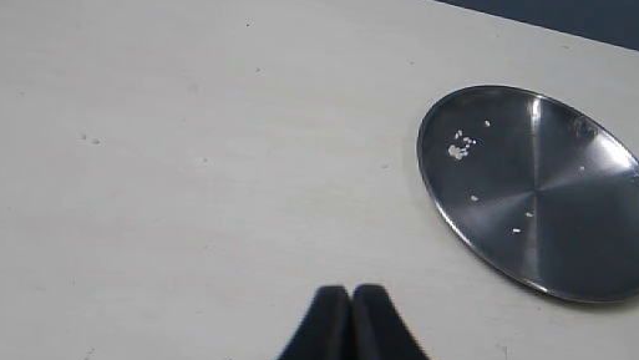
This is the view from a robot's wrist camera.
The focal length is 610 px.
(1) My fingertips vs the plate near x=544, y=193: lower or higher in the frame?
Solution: Lower
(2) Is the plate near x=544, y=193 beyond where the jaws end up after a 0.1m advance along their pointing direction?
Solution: Yes
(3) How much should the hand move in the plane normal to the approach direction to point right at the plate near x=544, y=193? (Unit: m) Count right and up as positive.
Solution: [+0.148, -0.105]
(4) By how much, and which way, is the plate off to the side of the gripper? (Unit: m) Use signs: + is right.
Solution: +0.148
